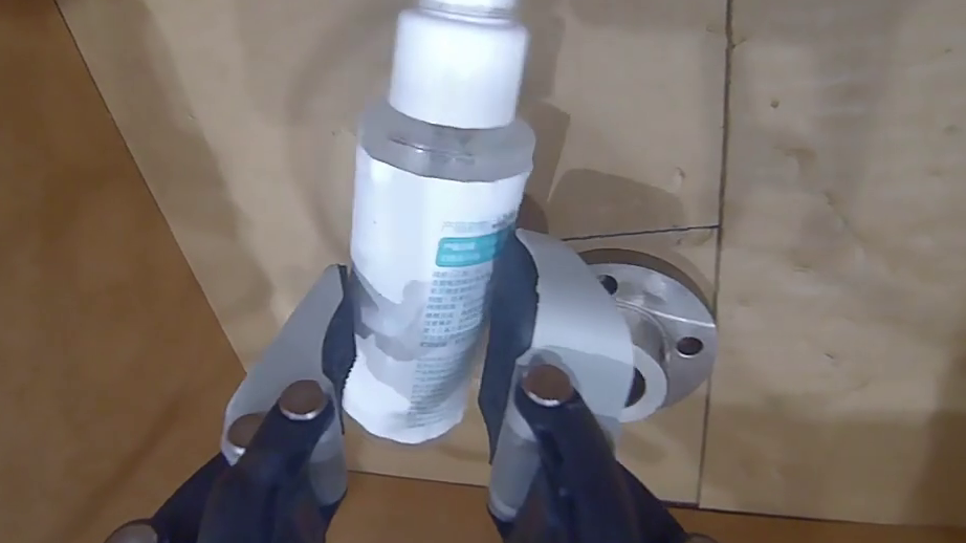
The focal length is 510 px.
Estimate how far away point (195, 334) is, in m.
0.195
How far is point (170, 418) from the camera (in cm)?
18.2
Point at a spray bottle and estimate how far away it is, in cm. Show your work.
Location: (441, 156)
Edge pixels: (365, 115), (532, 160)
Size in the image = sqrt((532 - 365)^2 + (160 - 115)^2) = 173 px
Real size: about 3.4 cm
Distance from the camera = focal length * real size / size in the image = 510 * 3.4 / 173 = 10.0 cm
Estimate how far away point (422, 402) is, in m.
0.124
